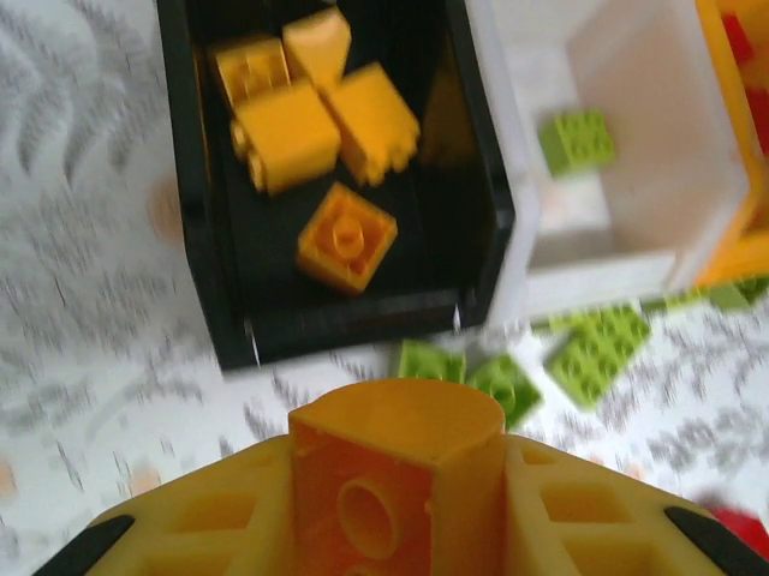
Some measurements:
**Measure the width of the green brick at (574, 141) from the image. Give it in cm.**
about 3.7 cm

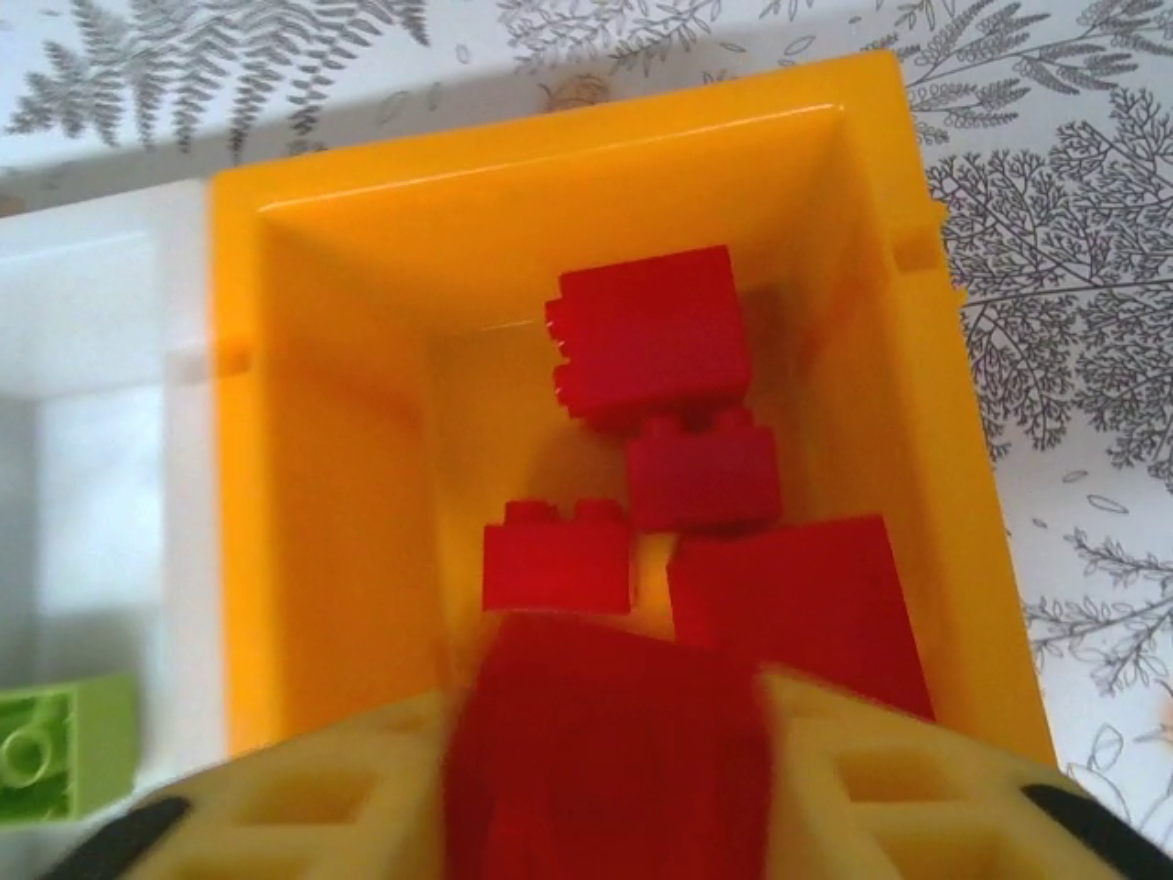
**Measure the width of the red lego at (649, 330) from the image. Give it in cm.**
about 3.9 cm

